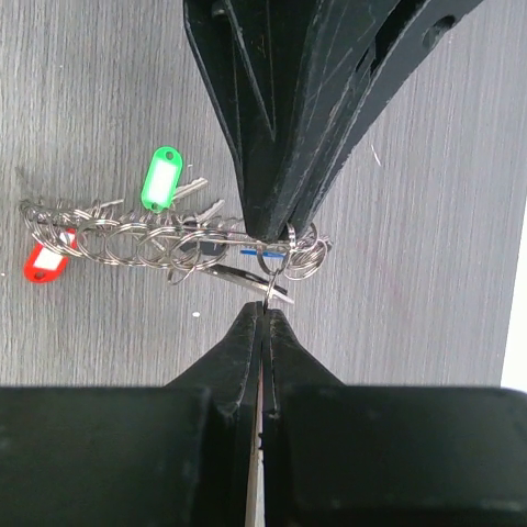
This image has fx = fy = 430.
The estimated width of the green tag @ (166, 161) is 21 mm.
The z-distance from the camera to the red tag @ (44, 266) is 268 mm.
Lengthwise, the green tag @ (166, 161) comes in at around 47 mm.
The distance separating the red tag @ (44, 266) and the green tag @ (166, 161) is roughly 106 mm.
